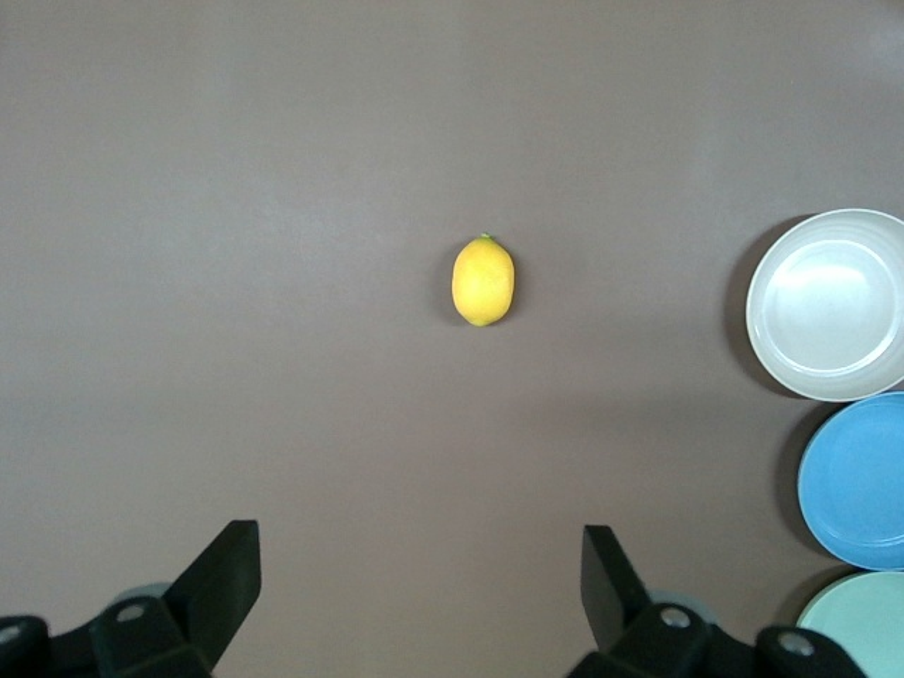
[request] Check: the lemon lies to the left of the end effector? Write 1 for yes and 0 for no.
[reply] 0
[request] From the tips of the fingers, how far forward along the approach axis is the lemon?
[reply] The along-axis distance from the fingertips to the lemon works out to 380 millimeters.
